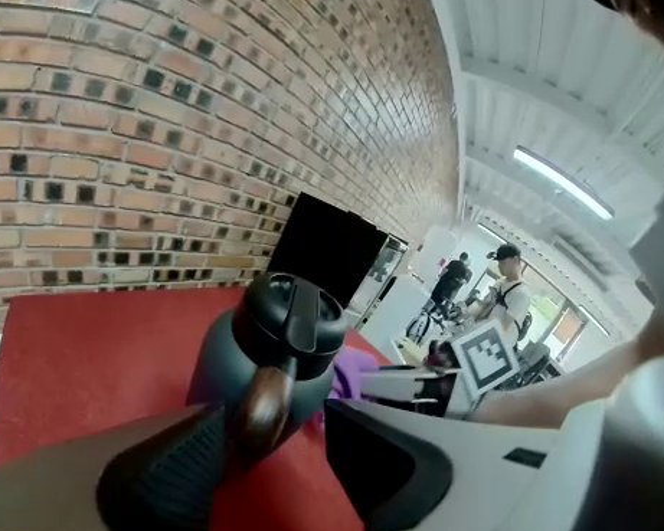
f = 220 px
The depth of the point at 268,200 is 0.79 metres.
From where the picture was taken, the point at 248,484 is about 0.17 metres away.
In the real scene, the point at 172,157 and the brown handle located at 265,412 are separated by 0.63 metres, point to point.
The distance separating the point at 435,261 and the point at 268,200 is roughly 1.39 metres.
